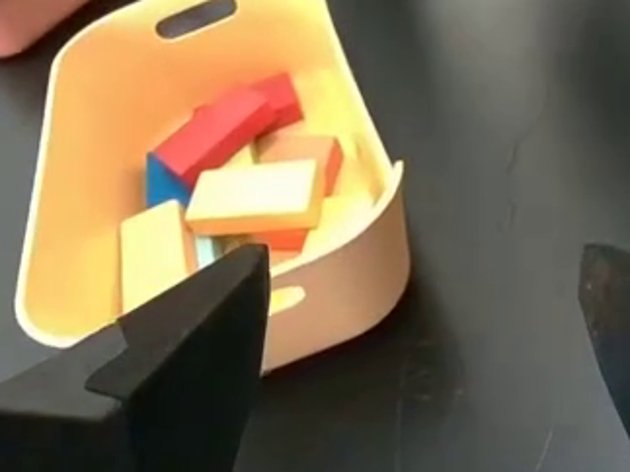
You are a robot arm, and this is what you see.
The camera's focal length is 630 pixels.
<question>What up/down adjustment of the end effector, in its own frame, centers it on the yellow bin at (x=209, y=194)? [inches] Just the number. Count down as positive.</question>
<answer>+2.4</answer>
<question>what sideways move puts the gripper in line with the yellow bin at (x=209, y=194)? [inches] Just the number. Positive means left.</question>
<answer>+3.4</answer>
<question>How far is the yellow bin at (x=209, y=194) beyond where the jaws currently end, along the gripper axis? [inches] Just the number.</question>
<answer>6.8</answer>
